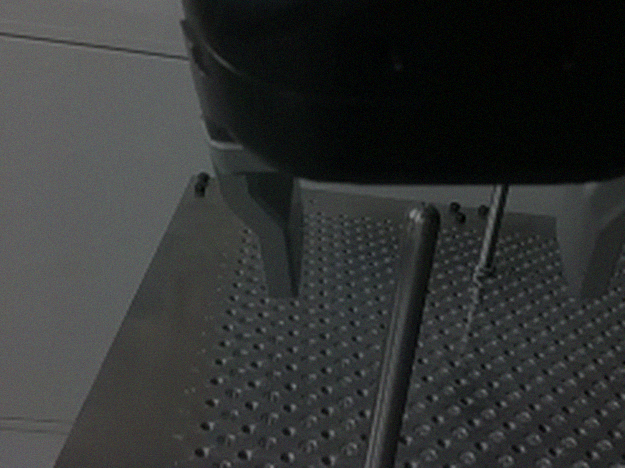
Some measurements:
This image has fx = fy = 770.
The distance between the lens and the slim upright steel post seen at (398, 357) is twenty-six centimetres.
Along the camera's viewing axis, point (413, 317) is twenty-six centimetres out.
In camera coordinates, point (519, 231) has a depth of seventy-one centimetres.
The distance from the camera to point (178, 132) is one hundred eighteen centimetres.
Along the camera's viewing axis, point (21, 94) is one hundred seventeen centimetres out.
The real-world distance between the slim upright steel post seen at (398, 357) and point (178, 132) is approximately ninety-seven centimetres.
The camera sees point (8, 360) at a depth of one hundred thirty-four centimetres.
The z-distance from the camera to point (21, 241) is one hundred twenty-five centimetres.
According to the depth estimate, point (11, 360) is one hundred thirty-four centimetres from the camera.
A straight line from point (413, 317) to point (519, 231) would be forty-eight centimetres long.
